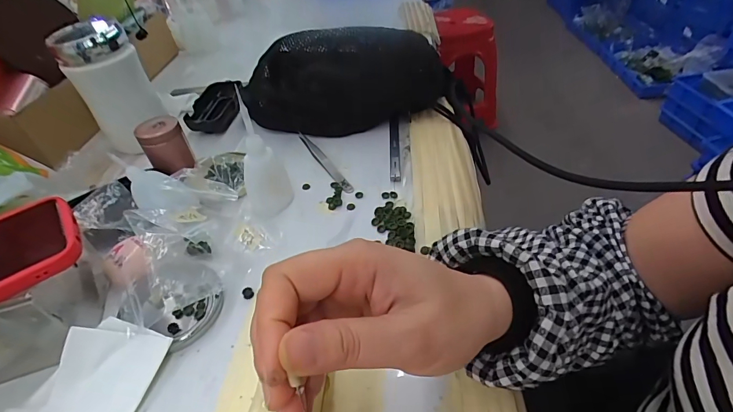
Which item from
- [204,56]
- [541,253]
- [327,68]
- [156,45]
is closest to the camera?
[541,253]

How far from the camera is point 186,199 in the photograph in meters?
0.36

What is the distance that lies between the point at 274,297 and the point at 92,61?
0.41 m

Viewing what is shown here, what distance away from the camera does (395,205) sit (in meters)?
0.37

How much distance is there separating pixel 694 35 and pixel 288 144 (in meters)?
2.54

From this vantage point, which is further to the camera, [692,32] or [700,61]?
[692,32]

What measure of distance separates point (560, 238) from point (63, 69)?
524 millimetres

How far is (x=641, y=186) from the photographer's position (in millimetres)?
222

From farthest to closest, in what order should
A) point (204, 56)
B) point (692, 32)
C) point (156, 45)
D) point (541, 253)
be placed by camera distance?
1. point (692, 32)
2. point (204, 56)
3. point (156, 45)
4. point (541, 253)

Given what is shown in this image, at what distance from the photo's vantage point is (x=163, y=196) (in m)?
0.36

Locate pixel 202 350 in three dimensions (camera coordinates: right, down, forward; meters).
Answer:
(-0.121, 0.107, 0.279)

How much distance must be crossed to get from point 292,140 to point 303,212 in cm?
12.9

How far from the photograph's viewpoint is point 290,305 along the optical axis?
6.18 inches

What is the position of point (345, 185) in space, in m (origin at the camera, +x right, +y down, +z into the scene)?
(-0.022, -0.022, 0.400)

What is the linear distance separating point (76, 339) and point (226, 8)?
83.1 centimetres

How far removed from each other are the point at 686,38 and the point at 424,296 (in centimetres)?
270.4

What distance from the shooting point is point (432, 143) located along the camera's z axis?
0.45 metres

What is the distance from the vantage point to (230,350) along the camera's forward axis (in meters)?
0.28

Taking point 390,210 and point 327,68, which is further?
point 327,68

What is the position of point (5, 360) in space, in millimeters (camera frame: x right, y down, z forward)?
(-252, 108, 264)

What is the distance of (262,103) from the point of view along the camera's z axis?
46.7 centimetres

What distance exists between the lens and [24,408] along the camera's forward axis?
24.4 centimetres

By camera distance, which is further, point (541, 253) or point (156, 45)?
point (156, 45)
